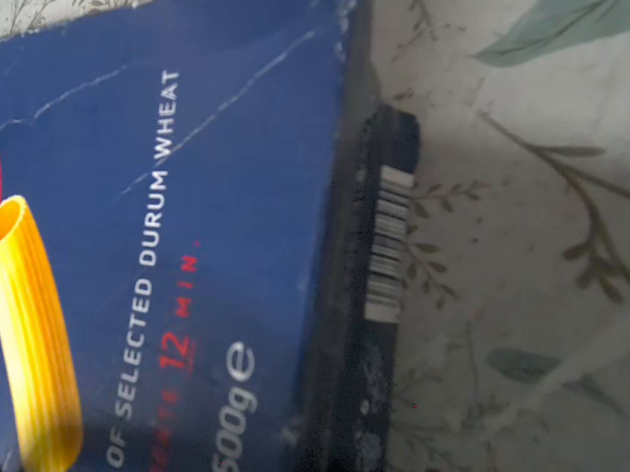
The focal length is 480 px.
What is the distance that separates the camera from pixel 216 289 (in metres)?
0.078

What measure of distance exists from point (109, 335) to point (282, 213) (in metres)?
0.039

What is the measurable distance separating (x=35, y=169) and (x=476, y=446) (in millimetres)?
121

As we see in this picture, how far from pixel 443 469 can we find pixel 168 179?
97 millimetres

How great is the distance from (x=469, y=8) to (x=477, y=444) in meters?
0.104

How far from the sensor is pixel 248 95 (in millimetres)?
84

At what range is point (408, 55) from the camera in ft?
0.488

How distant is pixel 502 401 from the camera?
13.2 centimetres

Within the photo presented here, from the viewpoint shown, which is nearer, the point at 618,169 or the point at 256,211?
the point at 256,211

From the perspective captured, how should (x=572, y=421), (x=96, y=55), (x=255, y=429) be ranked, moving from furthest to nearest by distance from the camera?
(x=572, y=421), (x=96, y=55), (x=255, y=429)

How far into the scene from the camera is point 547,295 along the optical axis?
132 millimetres

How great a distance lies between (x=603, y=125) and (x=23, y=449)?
142 millimetres

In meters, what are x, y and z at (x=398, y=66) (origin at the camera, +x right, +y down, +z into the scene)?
(0.021, -0.046, 0.149)

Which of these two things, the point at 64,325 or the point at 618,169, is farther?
the point at 618,169

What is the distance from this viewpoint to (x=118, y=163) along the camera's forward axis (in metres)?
0.090

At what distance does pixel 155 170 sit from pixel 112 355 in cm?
3.3

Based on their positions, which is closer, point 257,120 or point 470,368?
point 257,120

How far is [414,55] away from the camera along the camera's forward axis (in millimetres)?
148

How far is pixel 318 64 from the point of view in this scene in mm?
81

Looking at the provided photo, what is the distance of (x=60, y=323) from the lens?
0.286 ft

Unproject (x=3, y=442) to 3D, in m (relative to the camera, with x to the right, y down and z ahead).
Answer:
(-0.063, 0.041, 0.086)

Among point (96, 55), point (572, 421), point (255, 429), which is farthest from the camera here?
point (572, 421)

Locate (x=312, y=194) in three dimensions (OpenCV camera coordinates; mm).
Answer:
(-1, -6, 77)
